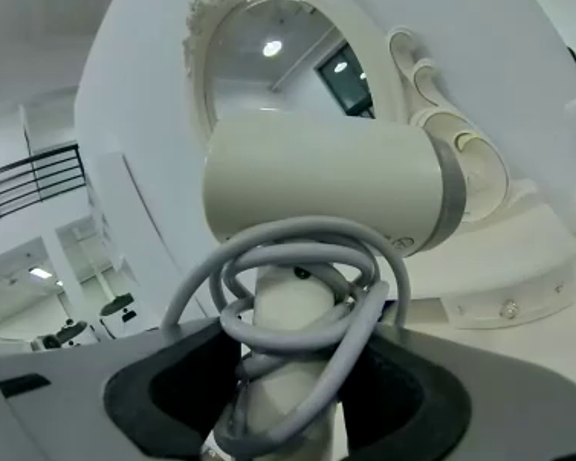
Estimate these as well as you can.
Q: Find the depth of pixel x=161, y=251. I need it in mm. Format: JSON
A: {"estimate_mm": 1303}
Q: Determine whether pixel x=93, y=168 or pixel x=414, y=266 is closer to the camera. Format: JSON
A: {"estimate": "pixel x=414, y=266"}
Q: Would you say pixel x=443, y=125 or pixel x=109, y=74 is farther from the camera? Format: JSON
A: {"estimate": "pixel x=109, y=74"}
Q: Of the two, pixel x=176, y=52 and pixel x=165, y=266, which is closest to the camera? Format: JSON
A: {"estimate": "pixel x=176, y=52"}
Q: Using depth, how far is pixel x=93, y=168 from pixel x=165, y=266? I need it in mm. Format: JSON
A: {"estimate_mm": 766}
